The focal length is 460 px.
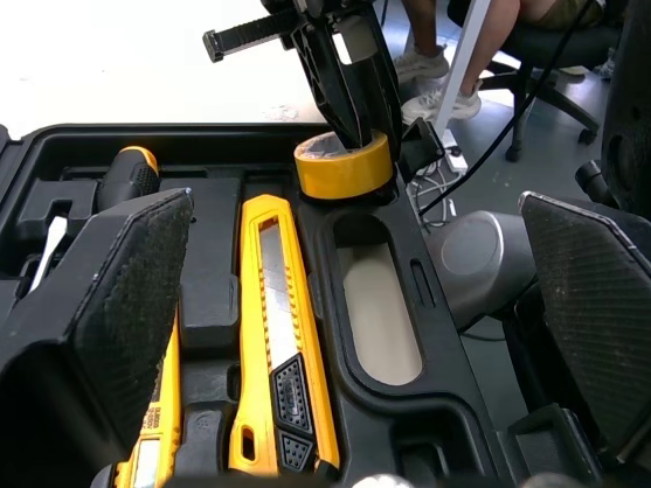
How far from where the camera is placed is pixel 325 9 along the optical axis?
0.194 m

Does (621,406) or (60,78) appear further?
(60,78)

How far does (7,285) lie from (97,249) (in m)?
0.164

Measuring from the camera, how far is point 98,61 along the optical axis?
1.342 ft

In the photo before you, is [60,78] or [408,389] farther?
[60,78]

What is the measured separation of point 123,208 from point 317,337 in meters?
0.123

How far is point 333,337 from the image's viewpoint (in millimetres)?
180

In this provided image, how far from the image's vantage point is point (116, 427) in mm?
66

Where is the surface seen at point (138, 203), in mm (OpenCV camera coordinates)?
(-33, -7, 82)

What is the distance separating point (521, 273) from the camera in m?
0.371

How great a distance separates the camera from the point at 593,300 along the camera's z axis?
74mm

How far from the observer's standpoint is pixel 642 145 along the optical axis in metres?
0.227

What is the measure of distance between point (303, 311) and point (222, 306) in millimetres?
33

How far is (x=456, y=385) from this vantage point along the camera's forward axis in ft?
0.552

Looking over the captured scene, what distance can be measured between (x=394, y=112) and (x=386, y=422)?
0.460ft

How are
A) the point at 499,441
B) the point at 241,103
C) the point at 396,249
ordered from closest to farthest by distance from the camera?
the point at 499,441 < the point at 396,249 < the point at 241,103

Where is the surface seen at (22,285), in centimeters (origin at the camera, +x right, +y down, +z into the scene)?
(-12.8, 1.7, 19.5)

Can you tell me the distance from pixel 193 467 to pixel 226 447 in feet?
0.039

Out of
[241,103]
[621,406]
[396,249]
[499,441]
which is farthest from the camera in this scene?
[241,103]

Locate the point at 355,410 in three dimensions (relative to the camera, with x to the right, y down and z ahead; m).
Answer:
(0.011, 0.060, 0.166)

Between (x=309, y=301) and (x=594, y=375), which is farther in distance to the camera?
(x=309, y=301)

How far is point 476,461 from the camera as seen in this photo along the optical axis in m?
0.151
